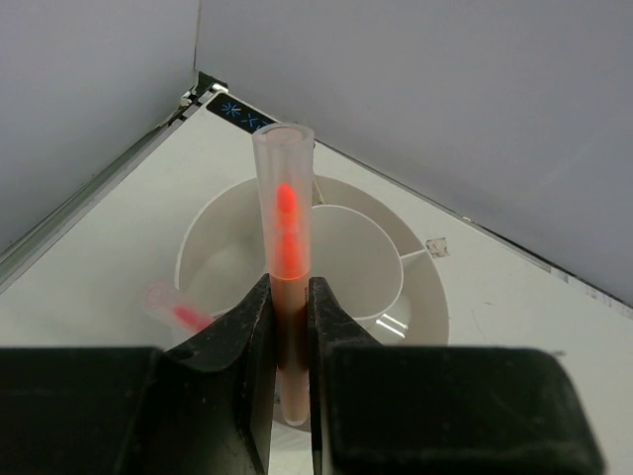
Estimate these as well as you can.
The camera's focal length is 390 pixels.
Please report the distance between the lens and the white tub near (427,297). The depth is 22.5 centimetres.
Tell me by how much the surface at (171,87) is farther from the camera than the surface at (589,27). Just about 11.4 centimetres.
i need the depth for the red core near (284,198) I'd say 9.2 centimetres.
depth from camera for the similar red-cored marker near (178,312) The camera is 14.8 centimetres from the similar red-cored marker near (178,312).
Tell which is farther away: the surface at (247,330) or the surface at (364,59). The surface at (364,59), by depth.
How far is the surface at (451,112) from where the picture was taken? I'd say 36.3 centimetres.
